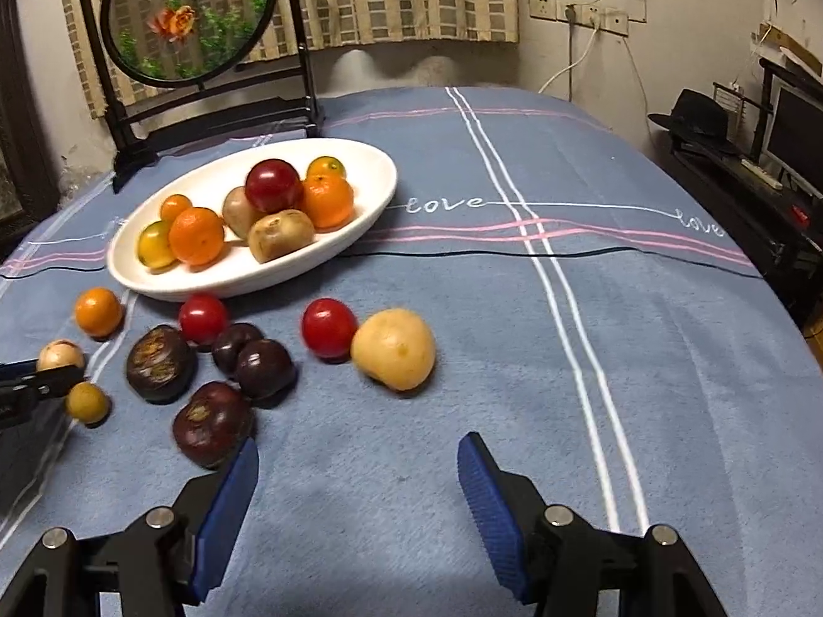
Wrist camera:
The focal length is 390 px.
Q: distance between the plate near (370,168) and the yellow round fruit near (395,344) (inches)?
8.5 in
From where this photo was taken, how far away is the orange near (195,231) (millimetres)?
254 mm
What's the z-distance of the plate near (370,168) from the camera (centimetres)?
32.0 cm
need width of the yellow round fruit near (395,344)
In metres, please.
0.038 m
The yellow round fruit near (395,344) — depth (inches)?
6.6 in
